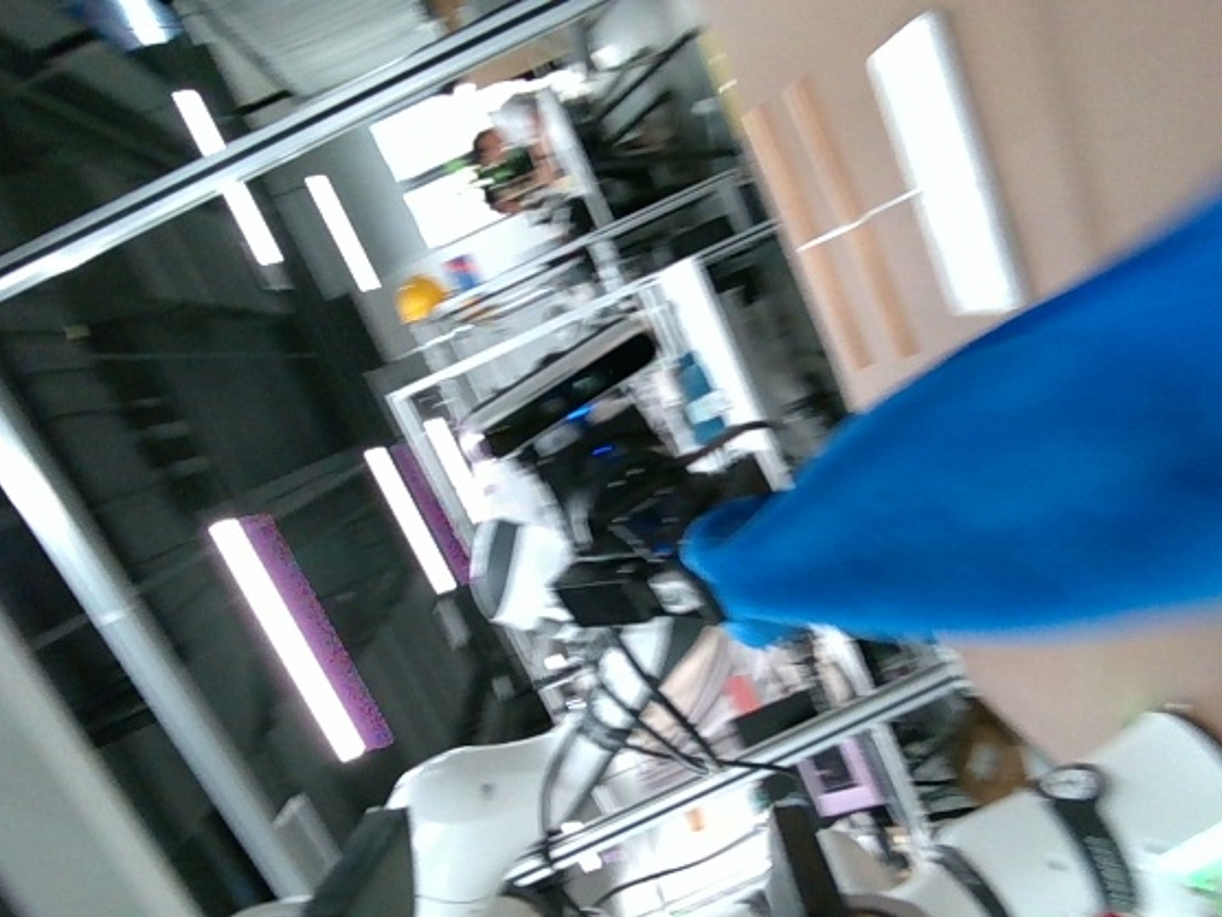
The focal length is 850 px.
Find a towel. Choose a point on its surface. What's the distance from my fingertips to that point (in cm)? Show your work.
Where the fingertips would meet: at (587, 839), depth: about 16.4 cm
Towel: at (1078, 485), depth: about 25.2 cm
Ahead = object depth - fingertip depth = 25.2 - 16.4 = 8.8 cm
Right of the fingertips: about 14.0 cm
Down from the fingertips: about -7.3 cm
Straight-line distance = sqrt(ahead^2 + right^2 + down^2) = sqrt(8.8^2 + 14.0^2 + (-7.3)^2) = 18.1 cm
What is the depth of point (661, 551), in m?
0.38
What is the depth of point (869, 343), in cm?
98.0
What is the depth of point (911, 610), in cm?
28.6
